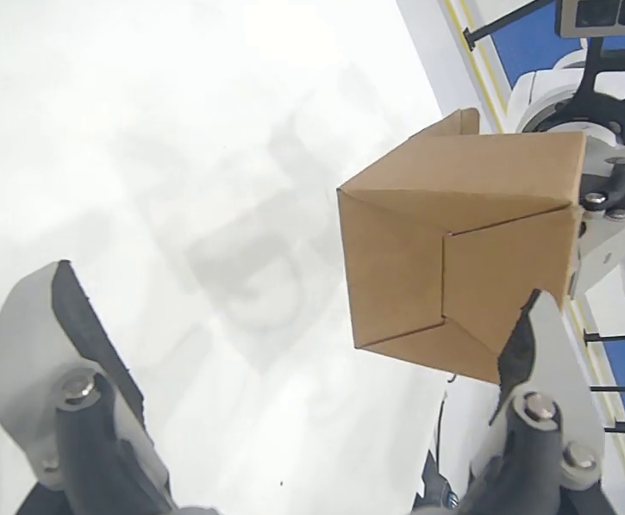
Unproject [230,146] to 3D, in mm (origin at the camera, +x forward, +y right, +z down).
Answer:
(302, -59, -80)

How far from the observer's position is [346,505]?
331mm

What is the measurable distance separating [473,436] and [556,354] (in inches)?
80.10

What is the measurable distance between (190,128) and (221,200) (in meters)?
0.05

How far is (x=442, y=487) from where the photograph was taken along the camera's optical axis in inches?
34.77

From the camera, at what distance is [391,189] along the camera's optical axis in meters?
0.15

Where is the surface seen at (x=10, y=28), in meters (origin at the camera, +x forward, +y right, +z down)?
(0.204, -0.152, -0.115)

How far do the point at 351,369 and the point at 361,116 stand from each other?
0.874 ft

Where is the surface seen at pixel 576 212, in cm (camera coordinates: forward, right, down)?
(12.0, 7.8, -1.4)

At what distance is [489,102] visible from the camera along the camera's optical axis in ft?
9.64

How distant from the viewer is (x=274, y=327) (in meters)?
0.31

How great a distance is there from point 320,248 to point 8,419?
29.5 cm

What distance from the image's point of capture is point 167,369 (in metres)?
0.24

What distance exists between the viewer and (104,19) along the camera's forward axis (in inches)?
9.62

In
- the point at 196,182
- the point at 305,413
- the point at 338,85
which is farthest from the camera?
the point at 338,85

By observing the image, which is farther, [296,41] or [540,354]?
[296,41]

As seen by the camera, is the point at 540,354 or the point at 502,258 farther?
the point at 502,258

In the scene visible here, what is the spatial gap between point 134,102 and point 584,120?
0.901 ft

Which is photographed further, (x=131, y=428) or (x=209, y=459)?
(x=209, y=459)

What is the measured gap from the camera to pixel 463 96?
2.59 meters

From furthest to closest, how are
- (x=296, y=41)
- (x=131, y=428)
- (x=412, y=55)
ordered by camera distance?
(x=412, y=55), (x=296, y=41), (x=131, y=428)

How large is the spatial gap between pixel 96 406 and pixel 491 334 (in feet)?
0.45

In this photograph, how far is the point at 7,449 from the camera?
0.17m
